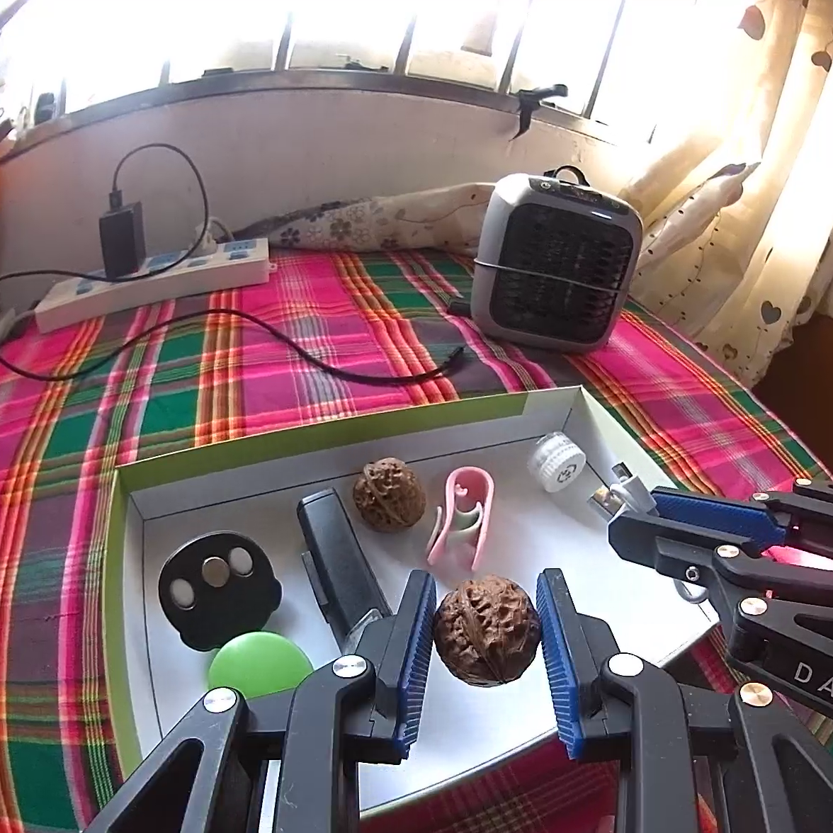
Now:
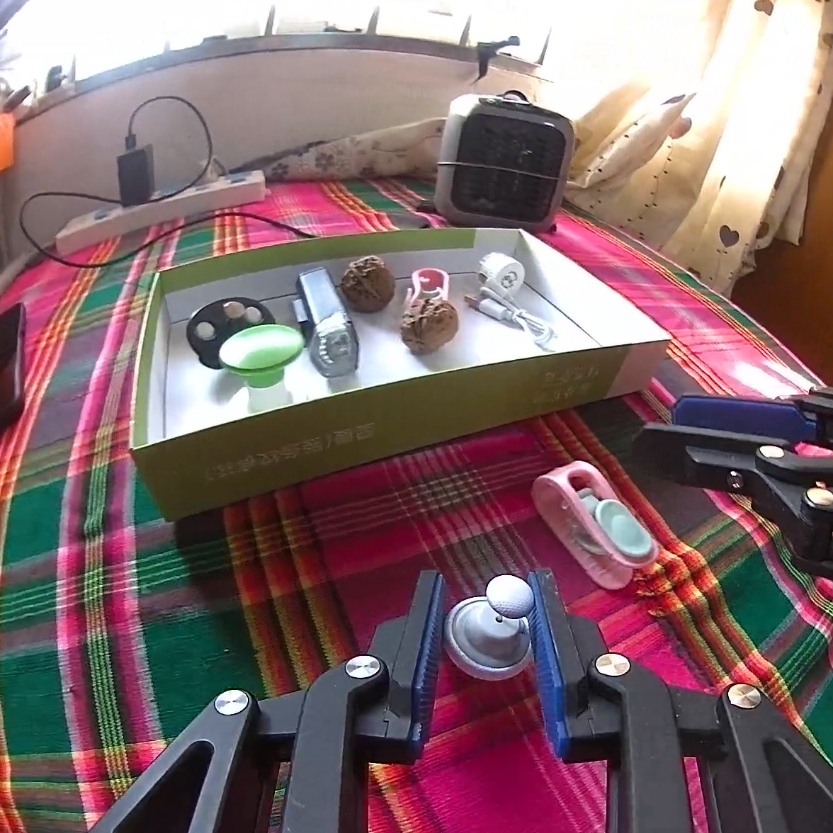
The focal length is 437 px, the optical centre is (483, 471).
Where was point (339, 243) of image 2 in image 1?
[352, 420]
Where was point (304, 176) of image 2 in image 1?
[316, 246]
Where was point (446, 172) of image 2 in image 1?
[485, 275]
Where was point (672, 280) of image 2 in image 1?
[731, 407]
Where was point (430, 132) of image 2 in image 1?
[463, 201]
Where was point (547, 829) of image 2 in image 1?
out of view
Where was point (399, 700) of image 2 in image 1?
on the gripper
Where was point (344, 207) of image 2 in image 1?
[361, 302]
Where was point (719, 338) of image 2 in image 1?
hidden
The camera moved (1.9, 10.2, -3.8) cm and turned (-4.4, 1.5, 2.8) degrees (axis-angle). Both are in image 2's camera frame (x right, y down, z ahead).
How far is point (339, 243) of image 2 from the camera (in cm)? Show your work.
In image 1: (352, 420)
Lens distortion: too large to triangulate
Depth by eye ≈ 21.9 cm
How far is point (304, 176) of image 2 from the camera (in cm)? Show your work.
In image 1: (316, 246)
Lens distortion: too large to triangulate
Depth by eye ≈ 42.5 cm
